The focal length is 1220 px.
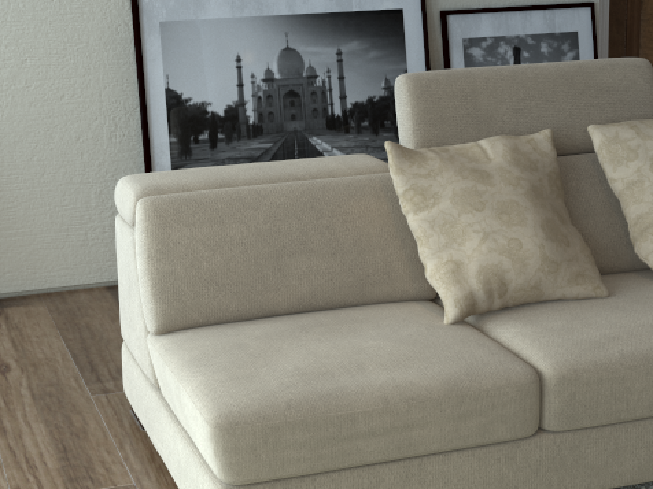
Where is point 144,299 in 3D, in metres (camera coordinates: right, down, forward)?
(-0.45, 0.14, 3.01)

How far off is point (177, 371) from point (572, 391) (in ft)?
2.91

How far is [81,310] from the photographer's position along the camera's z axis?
4370mm

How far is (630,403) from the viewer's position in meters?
2.86

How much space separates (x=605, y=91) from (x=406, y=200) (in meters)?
0.77

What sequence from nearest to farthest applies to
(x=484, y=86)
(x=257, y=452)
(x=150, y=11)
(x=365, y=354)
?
(x=257, y=452), (x=365, y=354), (x=484, y=86), (x=150, y=11)

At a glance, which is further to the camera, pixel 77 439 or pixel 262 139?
pixel 262 139

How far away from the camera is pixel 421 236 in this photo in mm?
3085

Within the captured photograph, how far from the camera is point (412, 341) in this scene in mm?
2880

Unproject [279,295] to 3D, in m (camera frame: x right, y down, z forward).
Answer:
(-0.12, 0.13, 3.06)

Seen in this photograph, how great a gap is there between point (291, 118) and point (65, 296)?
3.58ft

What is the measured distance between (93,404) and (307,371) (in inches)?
41.5

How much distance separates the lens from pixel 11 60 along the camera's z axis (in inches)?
170

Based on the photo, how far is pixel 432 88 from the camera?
131 inches

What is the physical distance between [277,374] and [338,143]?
2142mm

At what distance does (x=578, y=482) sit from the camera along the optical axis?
9.44ft

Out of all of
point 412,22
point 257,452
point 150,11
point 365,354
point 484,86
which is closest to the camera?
point 257,452

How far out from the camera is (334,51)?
4.69 m

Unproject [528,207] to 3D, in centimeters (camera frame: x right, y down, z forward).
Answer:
(51, -10, 315)

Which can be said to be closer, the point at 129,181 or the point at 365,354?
the point at 365,354

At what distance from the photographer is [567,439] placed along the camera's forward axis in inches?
112

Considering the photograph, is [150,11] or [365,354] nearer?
[365,354]

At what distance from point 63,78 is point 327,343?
1985 mm
